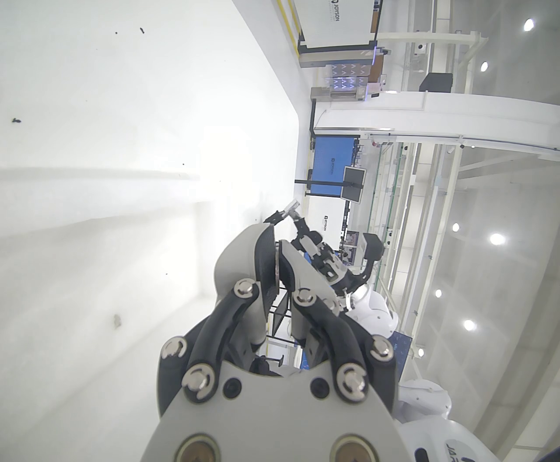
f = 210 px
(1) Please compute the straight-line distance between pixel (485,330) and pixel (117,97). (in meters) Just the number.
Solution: 5.31
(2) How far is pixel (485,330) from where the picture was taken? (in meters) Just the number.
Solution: 3.41
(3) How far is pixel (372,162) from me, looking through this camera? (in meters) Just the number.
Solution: 4.86
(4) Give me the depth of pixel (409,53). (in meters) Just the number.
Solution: 3.66
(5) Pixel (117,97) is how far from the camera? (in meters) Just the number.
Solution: 0.15
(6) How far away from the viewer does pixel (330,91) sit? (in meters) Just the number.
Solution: 3.67
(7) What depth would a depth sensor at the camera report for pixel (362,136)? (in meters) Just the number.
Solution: 3.90
